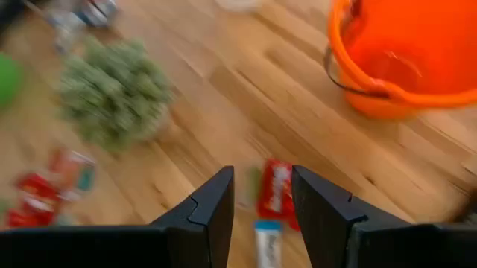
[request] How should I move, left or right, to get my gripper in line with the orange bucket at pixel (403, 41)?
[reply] right
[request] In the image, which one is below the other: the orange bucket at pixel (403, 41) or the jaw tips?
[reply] the jaw tips
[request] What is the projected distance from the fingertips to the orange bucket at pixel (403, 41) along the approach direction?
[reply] 24.4 centimetres
